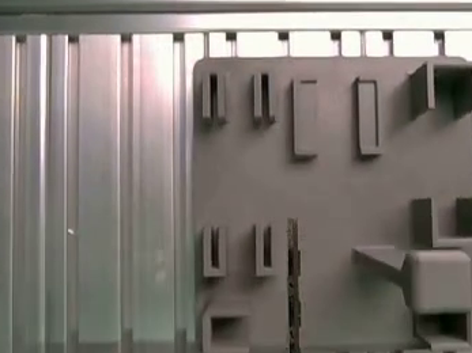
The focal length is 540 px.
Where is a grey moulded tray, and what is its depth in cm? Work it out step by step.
Pixel: (352, 147)
Edge pixels: (334, 59), (343, 349)
Size in the image = √((343 − 334)² + (349 − 59)²) = 290 px
Actual size ≈ 21.4 cm
Depth = focal length × actual size / size in the image = 540 × 21.4 / 290 = 39.8 cm
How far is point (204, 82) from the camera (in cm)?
37.5
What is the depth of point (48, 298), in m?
0.40
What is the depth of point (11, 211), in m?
0.40
